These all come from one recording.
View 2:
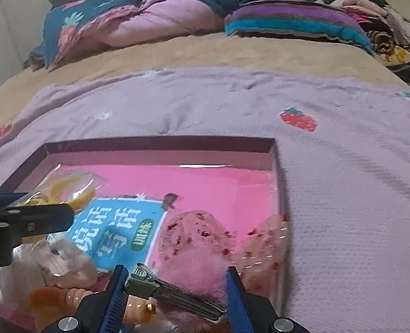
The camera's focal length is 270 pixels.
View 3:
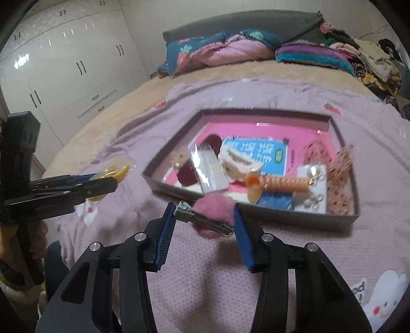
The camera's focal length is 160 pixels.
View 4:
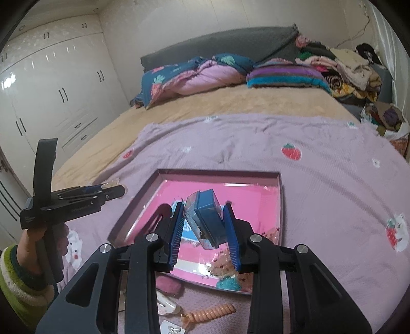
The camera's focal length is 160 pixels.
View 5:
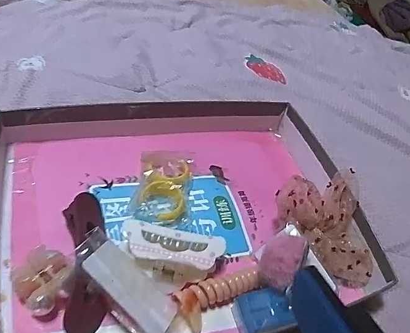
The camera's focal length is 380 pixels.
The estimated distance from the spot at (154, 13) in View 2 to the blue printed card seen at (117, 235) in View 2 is 1187 mm.
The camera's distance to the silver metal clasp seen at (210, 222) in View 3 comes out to 113 mm.
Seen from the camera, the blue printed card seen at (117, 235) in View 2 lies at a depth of 219 mm.
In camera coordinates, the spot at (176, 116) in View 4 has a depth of 835 mm.
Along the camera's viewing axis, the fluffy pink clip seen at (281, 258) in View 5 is 248 mm out.
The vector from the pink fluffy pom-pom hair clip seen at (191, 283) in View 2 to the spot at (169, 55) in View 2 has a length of 833 mm.
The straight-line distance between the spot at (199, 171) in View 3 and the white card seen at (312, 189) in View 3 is 151 mm.
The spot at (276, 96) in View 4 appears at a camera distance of 752 mm.
